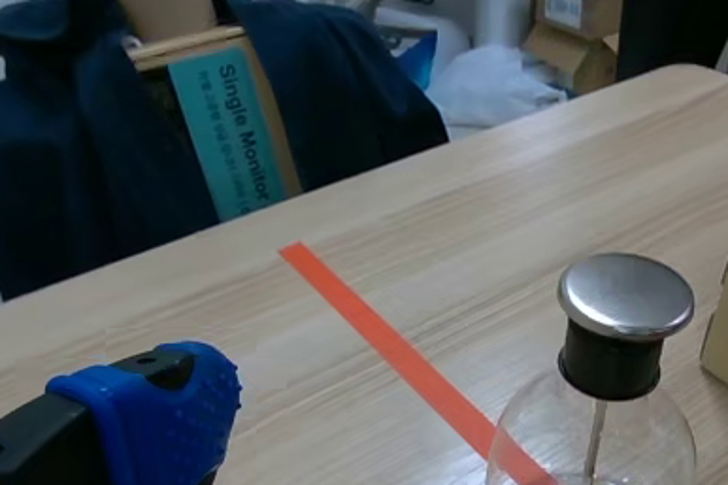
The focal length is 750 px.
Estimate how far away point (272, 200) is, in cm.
67.3
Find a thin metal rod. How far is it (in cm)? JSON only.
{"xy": [600, 404], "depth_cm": 28.5}
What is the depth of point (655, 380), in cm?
28.4
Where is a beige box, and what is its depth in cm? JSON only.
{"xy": [583, 63], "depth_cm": 221.0}
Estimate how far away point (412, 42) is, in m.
2.288
